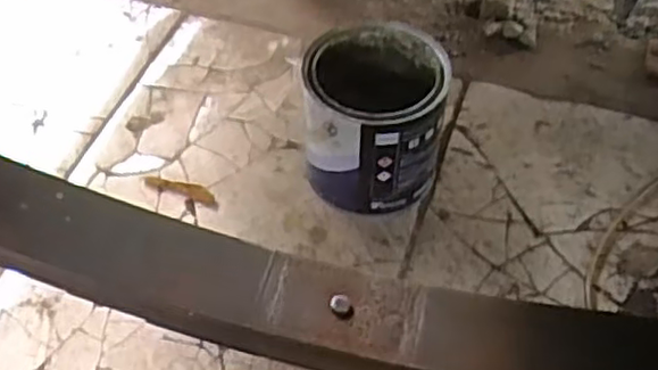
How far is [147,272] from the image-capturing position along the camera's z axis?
19.40 inches

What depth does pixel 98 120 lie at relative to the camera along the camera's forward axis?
0.92 meters

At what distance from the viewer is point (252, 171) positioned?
2.834ft

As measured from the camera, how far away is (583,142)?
87.1 cm

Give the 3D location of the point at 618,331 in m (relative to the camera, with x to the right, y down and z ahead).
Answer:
(0.176, 0.089, 0.459)

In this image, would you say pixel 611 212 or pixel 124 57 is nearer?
pixel 611 212

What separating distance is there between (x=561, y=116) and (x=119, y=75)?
1.776ft

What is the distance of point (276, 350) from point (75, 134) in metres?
0.53

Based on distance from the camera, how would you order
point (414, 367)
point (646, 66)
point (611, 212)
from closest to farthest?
point (414, 367)
point (611, 212)
point (646, 66)

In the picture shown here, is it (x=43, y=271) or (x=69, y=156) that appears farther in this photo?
(x=69, y=156)

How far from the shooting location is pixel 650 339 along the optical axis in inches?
17.82

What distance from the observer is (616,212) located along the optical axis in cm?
81.4

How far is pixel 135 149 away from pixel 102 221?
400 mm

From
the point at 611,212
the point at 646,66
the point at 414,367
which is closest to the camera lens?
the point at 414,367

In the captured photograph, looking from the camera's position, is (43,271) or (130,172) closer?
(43,271)

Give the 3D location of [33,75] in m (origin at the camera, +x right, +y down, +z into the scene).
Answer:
(-0.366, -0.135, 0.949)

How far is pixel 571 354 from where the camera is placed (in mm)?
467

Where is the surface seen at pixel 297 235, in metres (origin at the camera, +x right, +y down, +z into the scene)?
(-0.034, 0.054, 0.818)

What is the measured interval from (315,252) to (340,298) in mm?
314

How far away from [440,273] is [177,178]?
311 mm

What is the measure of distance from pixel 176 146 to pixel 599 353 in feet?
1.85

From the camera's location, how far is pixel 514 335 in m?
0.47

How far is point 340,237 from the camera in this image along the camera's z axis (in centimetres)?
81.3
